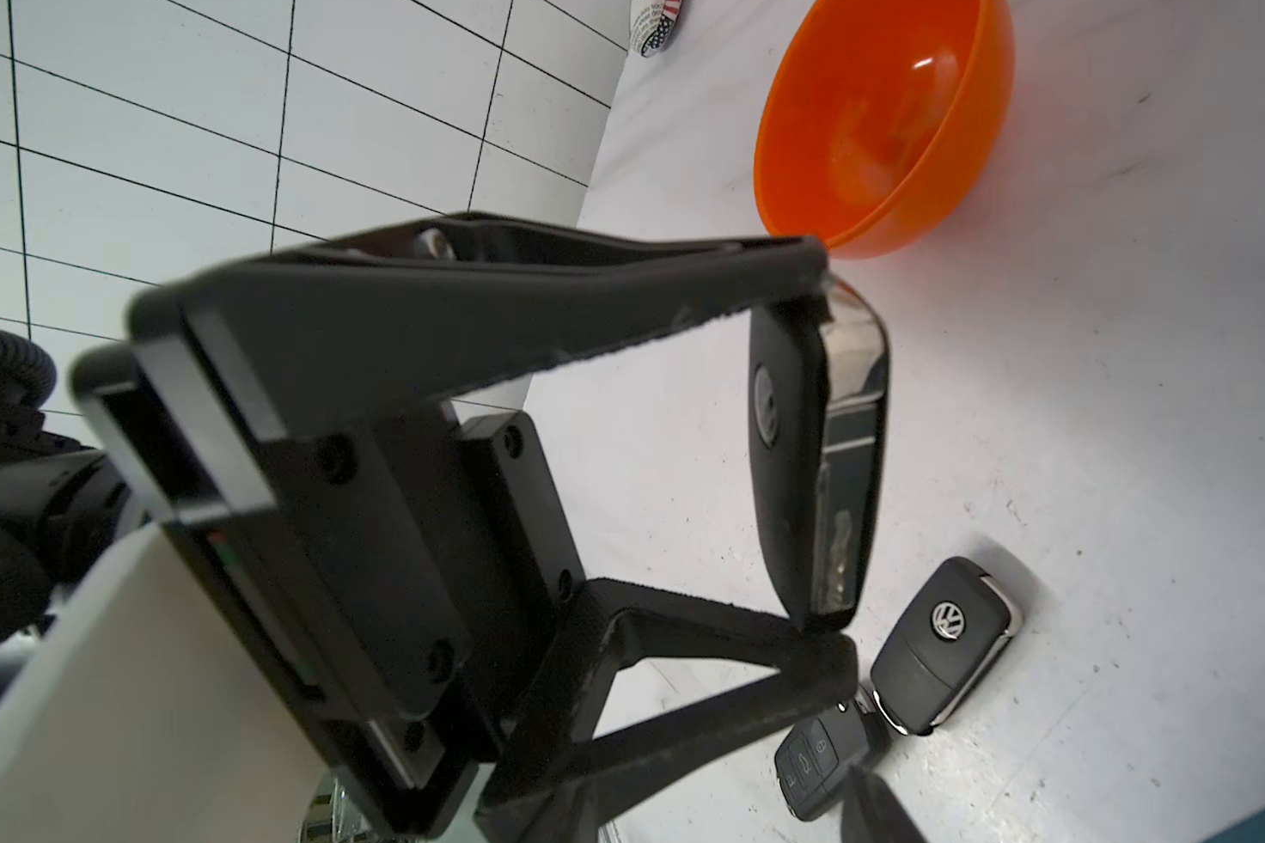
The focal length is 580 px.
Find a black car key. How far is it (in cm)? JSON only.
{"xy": [962, 620], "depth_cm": 20.8}
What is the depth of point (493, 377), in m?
0.076
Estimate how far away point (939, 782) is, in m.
0.226
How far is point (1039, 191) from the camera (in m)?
0.219
